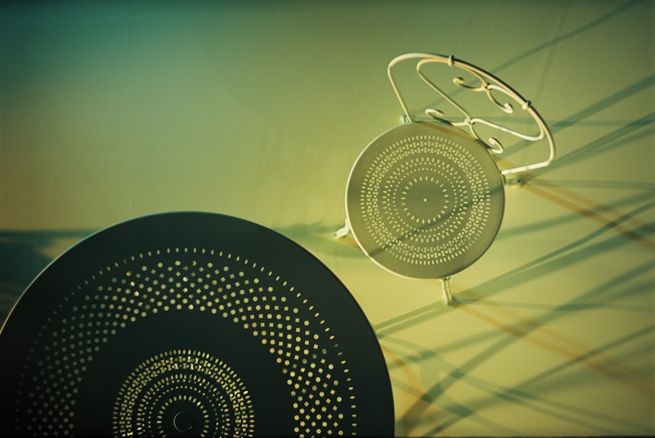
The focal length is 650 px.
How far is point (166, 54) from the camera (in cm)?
186.6
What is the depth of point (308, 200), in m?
1.865
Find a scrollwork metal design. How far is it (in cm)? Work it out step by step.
Location: (472, 121)
Edge pixels: (395, 58), (553, 150)
Apparent size = √((553 − 395)² + (150 − 58)²) = 183 px
True size ≈ 39.0 cm
Distance = focal length × true size / apparent size = 650 × 39.0 / 183 = 138.5 cm
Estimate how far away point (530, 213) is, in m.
1.883
